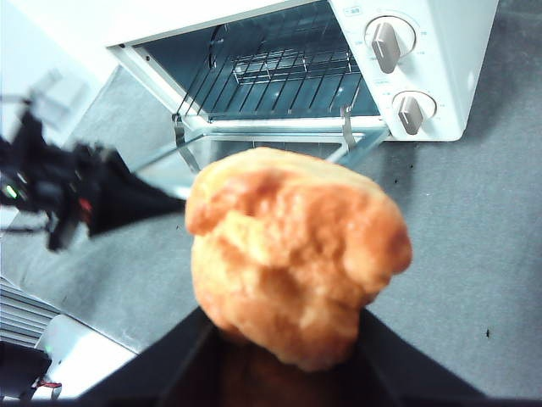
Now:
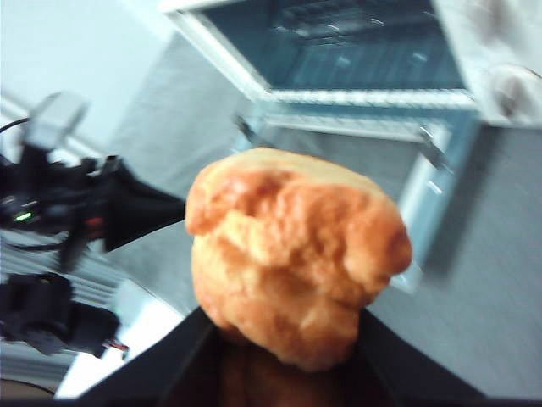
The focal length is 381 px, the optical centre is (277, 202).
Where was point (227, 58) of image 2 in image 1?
[168, 89]
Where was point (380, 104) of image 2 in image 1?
[310, 130]
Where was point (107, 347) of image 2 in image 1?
[36, 387]
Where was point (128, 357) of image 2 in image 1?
[60, 395]
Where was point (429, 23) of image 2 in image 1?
[348, 62]
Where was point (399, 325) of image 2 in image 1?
hidden
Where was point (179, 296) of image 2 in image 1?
[118, 324]
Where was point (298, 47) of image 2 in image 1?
[237, 84]
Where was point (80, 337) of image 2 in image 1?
[6, 378]
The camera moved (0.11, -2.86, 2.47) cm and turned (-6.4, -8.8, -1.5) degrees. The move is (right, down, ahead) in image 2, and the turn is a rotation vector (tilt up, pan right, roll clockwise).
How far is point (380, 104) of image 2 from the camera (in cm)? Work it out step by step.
Same point in image 1: (310, 130)
Lens distortion: small
Without the rotation = (310, 130) rotated by (6.4, 8.8, 1.5) degrees = (375, 84)
Shift in y = 84 - 104 = -20 px
Pixels from centre = 84 - 202 = -118 px
Depth = (focal length * move down - pixels from centre * move ahead) / shift = (381 * (-2.86) - (-118) * 2.47) / (-20) = (-1089.66 - (-291.46)) / (-20) = -798.2 / (-20) = 39.9 cm
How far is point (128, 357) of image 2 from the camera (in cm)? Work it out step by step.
Same point in image 1: (60, 395)
Lens distortion: small
Without the rotation = (60, 395) rotated by (6.4, 8.8, 1.5) degrees = (136, 329)
Shift in y = 329 - 357 = -28 px
Pixels from centre = 329 - 202 = 127 px
Depth = (focal length * move down - pixels from centre * move ahead) / shift = (381 * (-2.86) - 127 * 2.47) / (-28) = (-1089.66 - 313.69) / (-28) = -1403.35 / (-28) = 50.1 cm
